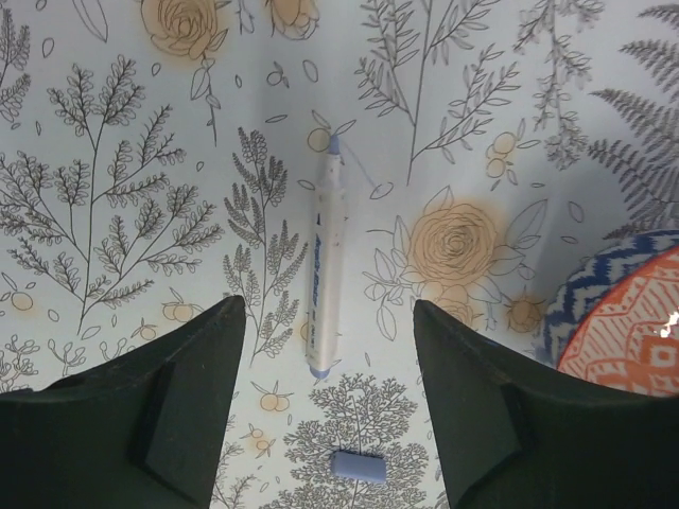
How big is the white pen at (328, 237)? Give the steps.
Physical size ≈ 11.0 cm
Edges: (321, 378), (334, 135)
Size in pixels = sqrt((334 - 321)^2 + (378 - 135)^2) = 243 px
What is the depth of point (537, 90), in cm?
16.6
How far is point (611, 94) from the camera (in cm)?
16.9
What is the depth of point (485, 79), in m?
0.163
